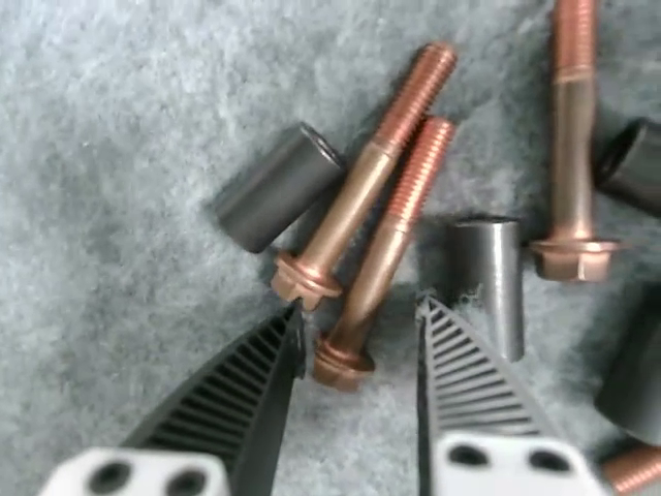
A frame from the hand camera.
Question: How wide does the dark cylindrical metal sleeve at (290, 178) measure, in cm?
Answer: Maybe 1.7 cm.

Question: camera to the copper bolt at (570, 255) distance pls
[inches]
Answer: Around 4.1 in.

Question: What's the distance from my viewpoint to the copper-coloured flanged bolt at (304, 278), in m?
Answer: Its depth is about 0.118 m.

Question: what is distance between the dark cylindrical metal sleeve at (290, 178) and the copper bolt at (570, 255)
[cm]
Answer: Around 6.7 cm.

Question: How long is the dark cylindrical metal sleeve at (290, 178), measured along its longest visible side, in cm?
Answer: That's around 3.5 cm.

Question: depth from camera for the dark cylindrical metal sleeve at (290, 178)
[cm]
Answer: About 11.7 cm from the camera.

